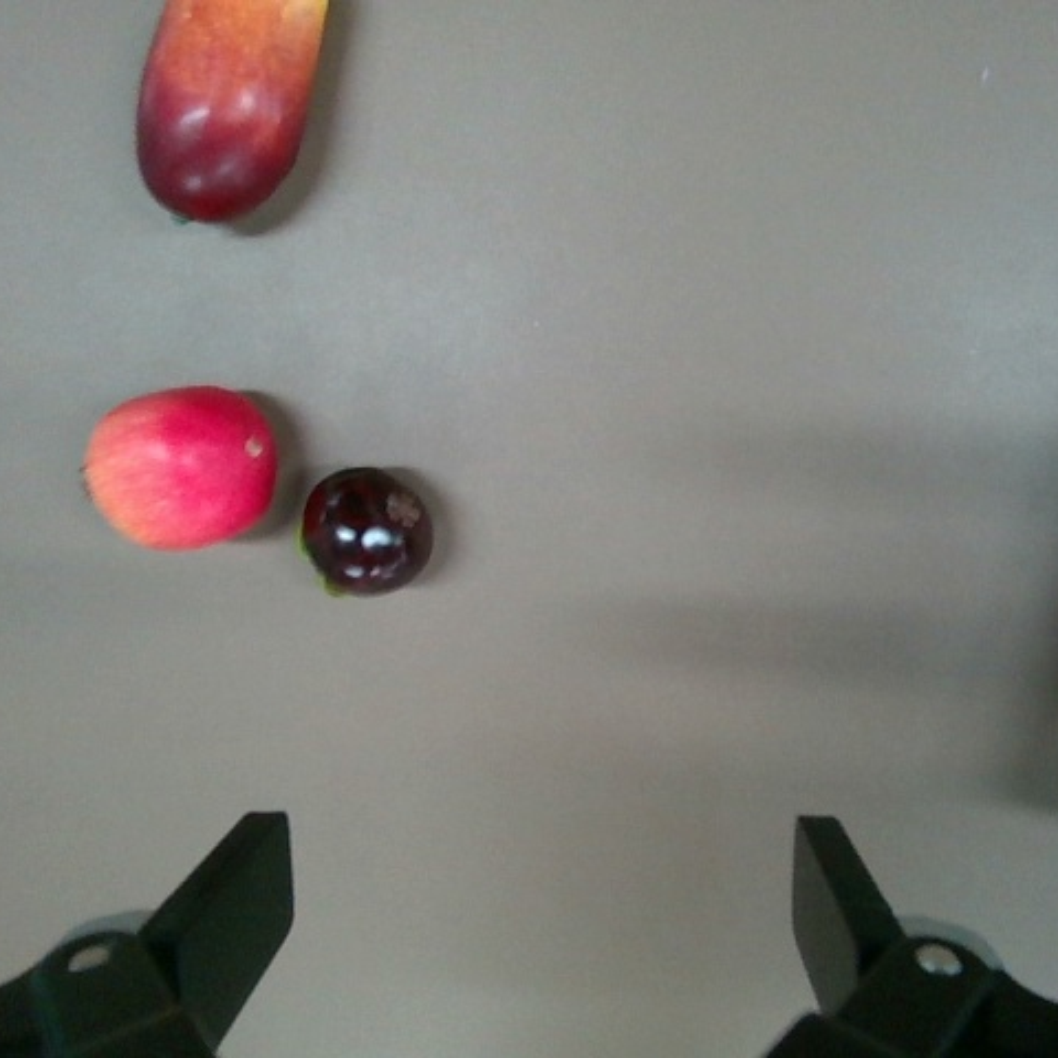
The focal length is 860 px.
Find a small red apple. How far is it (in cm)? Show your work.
Location: (179, 463)
Edges: (180, 389), (180, 547)
Size in pixels = 547 - 389 = 158 px
True size: about 7.0 cm
Depth = focal length * true size / size in pixels = 860 * 7.0 / 158 = 38.1 cm
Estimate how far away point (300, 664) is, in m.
0.447
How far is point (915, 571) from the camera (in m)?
0.430
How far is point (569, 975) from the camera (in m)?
0.479
